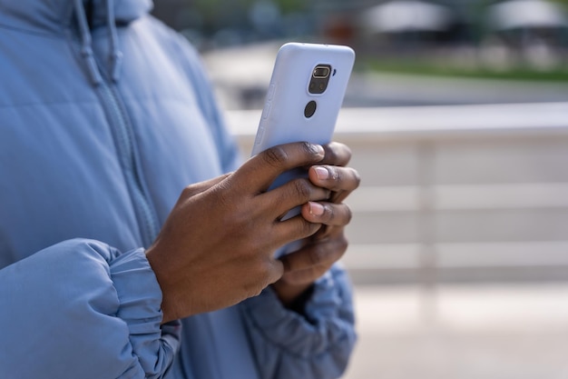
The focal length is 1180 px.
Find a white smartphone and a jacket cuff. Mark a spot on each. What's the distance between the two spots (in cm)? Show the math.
White smartphone: at (303, 97), depth ~ 93.1 cm
Jacket cuff: at (144, 312), depth ~ 87.1 cm
Difference across the image ~ 20.1 cm
Depth difference = 93.1 - 87.1 = 6.0 cm
Total distance = sqrt(difference across the image**2 + depth difference**2) = sqrt(20.1**2 + 6.0**2) = 21.0 cm
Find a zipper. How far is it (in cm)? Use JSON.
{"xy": [130, 163], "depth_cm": 96.7}
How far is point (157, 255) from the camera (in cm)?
89.1
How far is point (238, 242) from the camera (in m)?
0.869
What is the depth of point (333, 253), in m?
0.981
